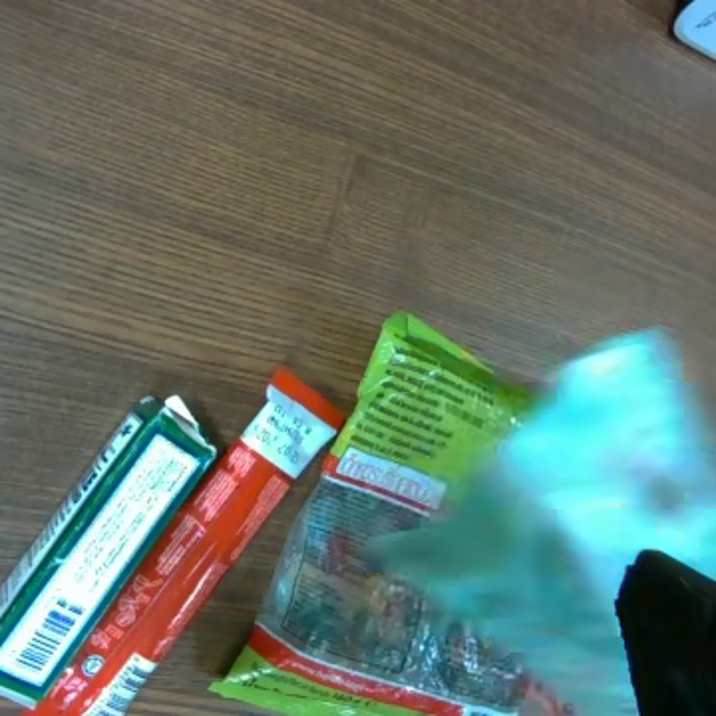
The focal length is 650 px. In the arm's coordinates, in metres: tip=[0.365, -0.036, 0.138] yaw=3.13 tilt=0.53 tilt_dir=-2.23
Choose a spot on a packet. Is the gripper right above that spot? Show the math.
Packet: at (357, 649)
Where the gripper would land: (177, 449)
Gap right in the image ≈ 0.068 m
Gap up in the image ≈ -0.080 m
Image right, in the arm's axes = (cos(yaw), sin(yaw)) = (cos(3.13), sin(3.13)) = (-1.000, 0.012)
Image up, in the arm's axes = (-sin(yaw), cos(yaw)) = (-0.012, -1.000)
Move = gap right × image right + gap up × image up = 0.068 × (-1.000, 0.012) + (-0.080) × (-0.012, -1.000) = (-0.067, 0.081) m
Target = tip + move = (0.365, -0.036) + (-0.067, 0.081) = (0.298, 0.045) m
Length of the move = √((-0.067)² + 0.081²) = 0.105 m
Lined up (within 0.02 m)? 0.105 ≥ 0.02, so no
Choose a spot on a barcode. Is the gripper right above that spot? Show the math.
Barcode: at (132, 675)
Where the gripper would land: (177, 449)
Gap right in the image ≈ -0.012 m
Gap up in the image ≈ -0.086 m
Image right, in the arm's axes = (cos(yaw), sin(yaw)) = (cos(3.13), sin(3.13)) = (-1.000, 0.012)
Image up, in the arm's axes = (-sin(yaw), cos(yaw)) = (-0.012, -1.000)
Move = gap right × image right + gap up × image up = -0.012 × (-1.000, 0.012) + (-0.086) × (-0.012, -1.000) = (0.013, 0.086) m
Target = tip + move = (0.365, -0.036) + (0.013, 0.086) = (0.378, 0.050) m
Length of the move = √(0.013² + 0.086²) = 0.087 m
Lined up (within 0.02 m)? 0.087 ≥ 0.02, so no
